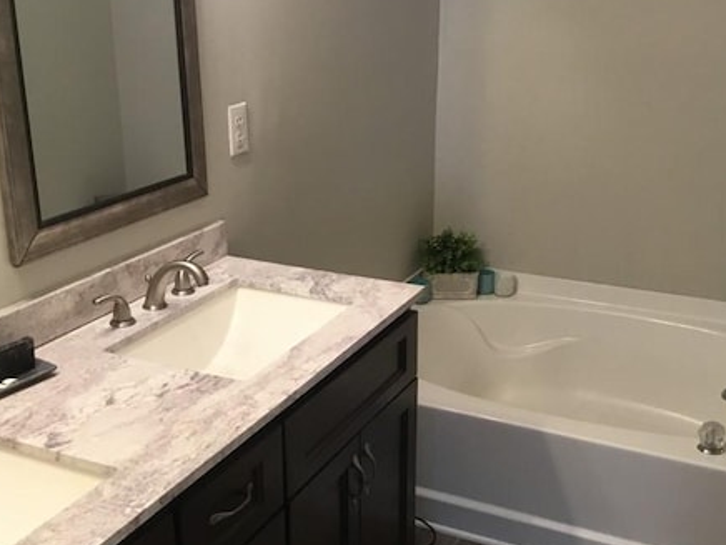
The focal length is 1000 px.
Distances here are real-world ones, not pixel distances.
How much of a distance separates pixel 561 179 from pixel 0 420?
216cm

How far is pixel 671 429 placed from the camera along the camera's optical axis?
9.96 ft

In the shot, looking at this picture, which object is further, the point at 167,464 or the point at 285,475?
the point at 285,475

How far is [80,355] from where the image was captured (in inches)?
68.0

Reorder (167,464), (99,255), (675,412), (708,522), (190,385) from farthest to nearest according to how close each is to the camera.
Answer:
(675,412) → (708,522) → (99,255) → (190,385) → (167,464)

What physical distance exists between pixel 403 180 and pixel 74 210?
1490 mm

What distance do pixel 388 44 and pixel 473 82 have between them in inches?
17.3

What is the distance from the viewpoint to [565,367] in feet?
10.6

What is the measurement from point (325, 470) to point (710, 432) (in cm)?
112

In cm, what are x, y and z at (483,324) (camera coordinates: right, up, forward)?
(40, -17, 328)

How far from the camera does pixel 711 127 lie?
9.68ft

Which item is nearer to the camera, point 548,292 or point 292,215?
point 292,215

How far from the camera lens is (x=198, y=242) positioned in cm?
216

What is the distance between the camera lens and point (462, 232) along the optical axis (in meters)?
3.42

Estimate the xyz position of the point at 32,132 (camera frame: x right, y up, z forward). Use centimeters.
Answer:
(-57, 24, 172)

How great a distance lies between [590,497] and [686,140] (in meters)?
1.16

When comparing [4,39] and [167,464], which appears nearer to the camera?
[167,464]

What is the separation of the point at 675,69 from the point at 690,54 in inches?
2.3

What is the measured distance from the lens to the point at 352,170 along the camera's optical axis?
2.80m

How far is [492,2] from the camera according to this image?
314 cm

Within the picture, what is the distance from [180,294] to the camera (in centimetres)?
201

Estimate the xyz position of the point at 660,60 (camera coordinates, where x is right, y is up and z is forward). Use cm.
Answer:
(88, 63, 296)

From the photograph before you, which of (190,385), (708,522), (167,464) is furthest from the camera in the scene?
(708,522)
